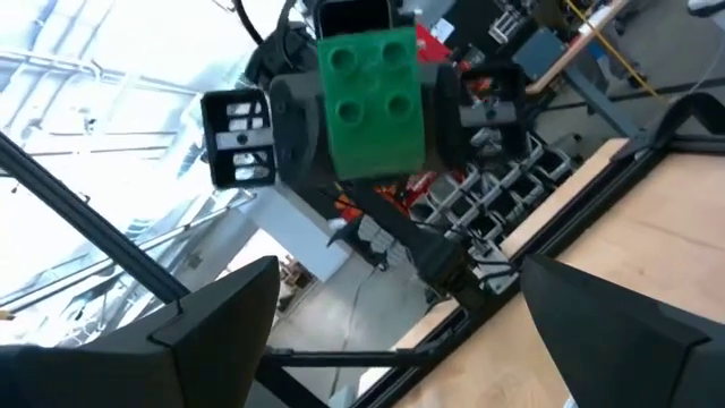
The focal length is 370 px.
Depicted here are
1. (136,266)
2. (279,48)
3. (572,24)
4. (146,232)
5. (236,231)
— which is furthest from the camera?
(236,231)

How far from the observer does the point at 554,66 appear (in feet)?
6.355

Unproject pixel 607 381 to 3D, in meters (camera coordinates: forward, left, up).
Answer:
(0.073, -0.049, -0.035)

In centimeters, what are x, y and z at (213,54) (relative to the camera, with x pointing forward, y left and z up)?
(365.2, 151.3, 152.2)

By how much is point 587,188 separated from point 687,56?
282.2 centimetres

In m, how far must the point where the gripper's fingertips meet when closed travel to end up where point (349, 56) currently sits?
0.073

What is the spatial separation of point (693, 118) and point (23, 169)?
106.2 centimetres

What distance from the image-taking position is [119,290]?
13.267 feet

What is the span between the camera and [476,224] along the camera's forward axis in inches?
86.36

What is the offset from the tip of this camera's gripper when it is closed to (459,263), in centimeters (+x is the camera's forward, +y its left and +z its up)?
(49.4, -14.6, -7.5)

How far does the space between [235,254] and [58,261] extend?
1.653m

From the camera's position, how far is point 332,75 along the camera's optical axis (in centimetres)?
12.6

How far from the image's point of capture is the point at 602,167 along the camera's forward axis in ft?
2.118

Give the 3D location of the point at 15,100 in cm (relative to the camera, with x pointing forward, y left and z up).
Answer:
(242.5, 233.1, 71.0)

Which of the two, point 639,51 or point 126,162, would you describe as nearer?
point 639,51

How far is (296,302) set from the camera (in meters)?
4.755

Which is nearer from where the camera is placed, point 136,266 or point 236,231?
point 136,266

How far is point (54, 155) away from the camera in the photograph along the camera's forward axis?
294.0 cm

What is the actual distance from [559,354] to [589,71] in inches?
141.94

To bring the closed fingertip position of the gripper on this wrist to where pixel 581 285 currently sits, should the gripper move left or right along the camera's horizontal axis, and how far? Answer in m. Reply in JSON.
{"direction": "right", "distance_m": 0.038}

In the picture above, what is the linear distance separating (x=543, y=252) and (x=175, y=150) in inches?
164.74

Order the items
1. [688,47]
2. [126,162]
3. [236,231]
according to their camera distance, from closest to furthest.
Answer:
1. [688,47]
2. [126,162]
3. [236,231]

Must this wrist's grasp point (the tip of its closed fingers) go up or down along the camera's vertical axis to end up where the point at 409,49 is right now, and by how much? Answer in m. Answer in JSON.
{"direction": "up", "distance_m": 0.072}

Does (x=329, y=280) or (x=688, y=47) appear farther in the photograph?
(x=329, y=280)

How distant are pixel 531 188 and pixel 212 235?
364.5 centimetres

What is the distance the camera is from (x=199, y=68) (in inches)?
144.76

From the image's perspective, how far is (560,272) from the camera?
0.292 ft
